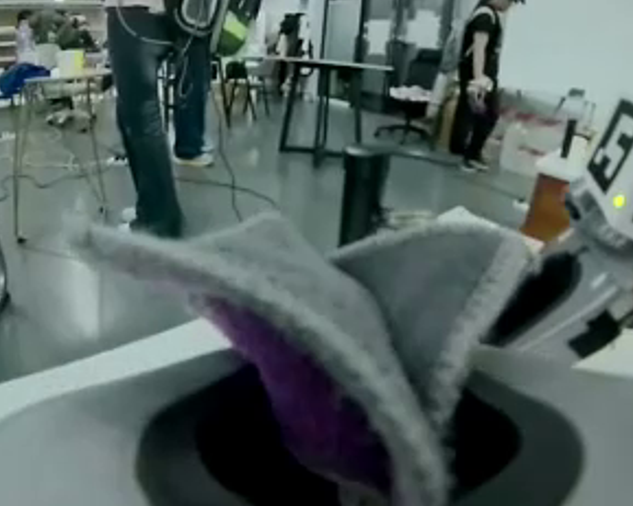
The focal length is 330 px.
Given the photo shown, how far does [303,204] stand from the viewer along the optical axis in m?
1.749

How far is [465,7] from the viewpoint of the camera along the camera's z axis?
3302mm

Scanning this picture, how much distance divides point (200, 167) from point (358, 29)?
14.050 feet

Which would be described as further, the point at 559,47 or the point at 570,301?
the point at 559,47

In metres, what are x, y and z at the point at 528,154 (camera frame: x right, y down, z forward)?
(2.024, -0.859, 2.691)

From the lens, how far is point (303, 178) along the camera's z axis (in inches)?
81.89

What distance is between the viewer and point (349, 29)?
4.754 meters

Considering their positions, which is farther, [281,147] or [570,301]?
[281,147]

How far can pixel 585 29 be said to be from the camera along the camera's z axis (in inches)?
88.77

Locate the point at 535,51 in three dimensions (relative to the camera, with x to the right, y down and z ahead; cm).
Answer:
(242.8, -210.9, 273.2)

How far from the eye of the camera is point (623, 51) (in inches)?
82.32

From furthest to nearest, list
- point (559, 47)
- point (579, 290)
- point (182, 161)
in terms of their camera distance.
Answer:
point (559, 47), point (182, 161), point (579, 290)

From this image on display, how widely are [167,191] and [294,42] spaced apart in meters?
4.997

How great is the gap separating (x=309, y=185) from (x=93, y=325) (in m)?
1.391

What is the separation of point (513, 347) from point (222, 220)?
146.8 cm

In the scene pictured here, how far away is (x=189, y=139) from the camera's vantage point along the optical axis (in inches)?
80.87

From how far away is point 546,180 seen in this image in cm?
105.6

